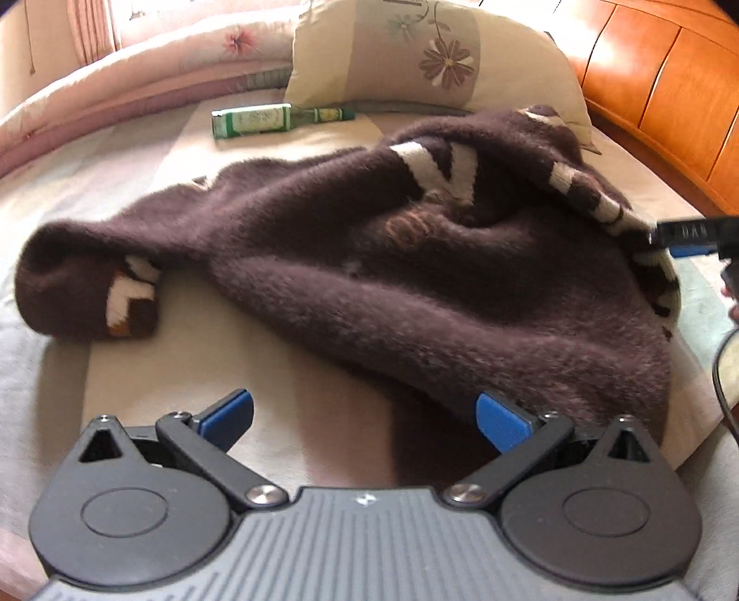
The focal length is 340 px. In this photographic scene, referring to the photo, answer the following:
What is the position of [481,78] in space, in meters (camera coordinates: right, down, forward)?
(0.218, -0.412, 0.499)

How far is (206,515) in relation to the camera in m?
0.050

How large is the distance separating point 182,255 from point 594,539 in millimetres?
236

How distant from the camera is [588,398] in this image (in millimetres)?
136

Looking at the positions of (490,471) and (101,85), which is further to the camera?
(101,85)

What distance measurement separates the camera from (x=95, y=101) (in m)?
0.549

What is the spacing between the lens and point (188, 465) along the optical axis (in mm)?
73

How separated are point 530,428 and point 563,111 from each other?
69.9 cm

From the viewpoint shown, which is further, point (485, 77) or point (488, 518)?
point (485, 77)

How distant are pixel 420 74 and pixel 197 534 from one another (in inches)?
25.46

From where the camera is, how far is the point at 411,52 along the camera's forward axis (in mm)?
478

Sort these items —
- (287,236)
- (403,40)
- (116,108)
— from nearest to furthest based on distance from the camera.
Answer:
1. (287,236)
2. (403,40)
3. (116,108)

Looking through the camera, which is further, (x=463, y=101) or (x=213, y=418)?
(x=463, y=101)

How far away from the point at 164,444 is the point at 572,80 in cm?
81.3

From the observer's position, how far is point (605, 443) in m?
0.069

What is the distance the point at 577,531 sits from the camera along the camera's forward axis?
1.65 inches

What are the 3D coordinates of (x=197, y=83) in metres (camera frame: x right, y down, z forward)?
(-0.368, -0.508, 0.605)

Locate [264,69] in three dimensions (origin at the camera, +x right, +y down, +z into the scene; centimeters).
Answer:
(-20.9, -52.3, 61.3)

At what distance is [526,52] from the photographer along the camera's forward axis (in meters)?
0.473

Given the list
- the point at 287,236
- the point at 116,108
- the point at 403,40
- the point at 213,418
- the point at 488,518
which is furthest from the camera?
the point at 116,108

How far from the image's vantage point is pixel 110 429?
0.242ft

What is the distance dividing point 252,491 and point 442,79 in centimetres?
64.3

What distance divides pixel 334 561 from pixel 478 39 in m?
0.711
